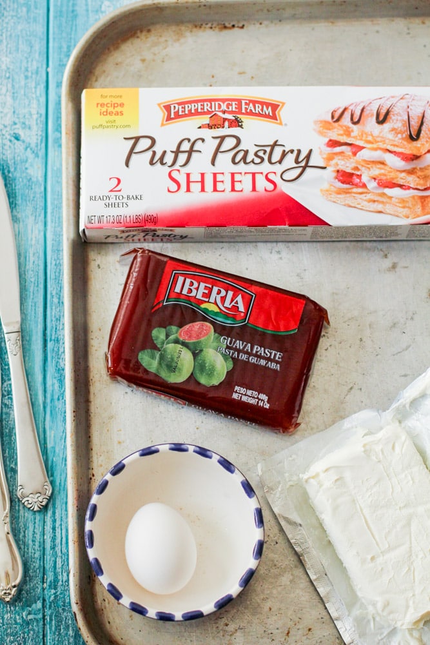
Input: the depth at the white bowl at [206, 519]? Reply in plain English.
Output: It's roughly 24.3 inches from the lens.
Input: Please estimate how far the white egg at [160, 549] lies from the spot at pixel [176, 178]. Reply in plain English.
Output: Roughly 9.6 inches in a straight line.
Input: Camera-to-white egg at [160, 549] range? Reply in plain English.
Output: I'd say 22.5 inches.
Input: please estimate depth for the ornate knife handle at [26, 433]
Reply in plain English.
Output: 25.8 inches or so.
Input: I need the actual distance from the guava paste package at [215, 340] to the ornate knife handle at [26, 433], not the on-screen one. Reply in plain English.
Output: That's roughly 5.8 inches.
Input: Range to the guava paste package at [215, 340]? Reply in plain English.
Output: It's about 24.9 inches away.
